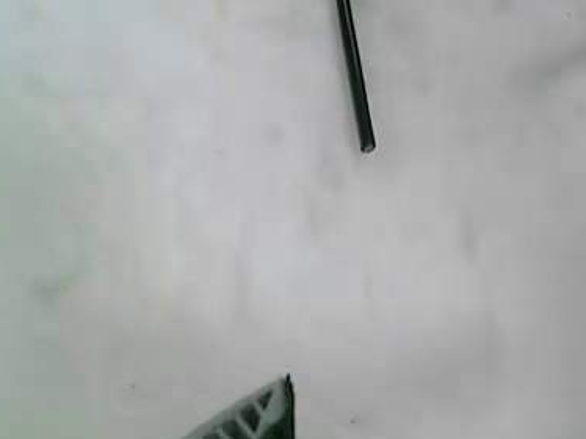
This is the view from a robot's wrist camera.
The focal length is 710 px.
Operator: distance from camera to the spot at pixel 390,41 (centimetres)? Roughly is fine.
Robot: 17 cm
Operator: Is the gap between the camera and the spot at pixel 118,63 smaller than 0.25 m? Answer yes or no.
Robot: Yes
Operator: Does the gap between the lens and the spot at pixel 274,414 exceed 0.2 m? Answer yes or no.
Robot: No
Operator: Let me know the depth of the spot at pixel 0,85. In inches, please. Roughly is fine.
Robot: 8 in
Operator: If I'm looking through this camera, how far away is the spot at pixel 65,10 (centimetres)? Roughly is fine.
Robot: 20 cm
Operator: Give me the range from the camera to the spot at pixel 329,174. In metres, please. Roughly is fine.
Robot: 0.17 m
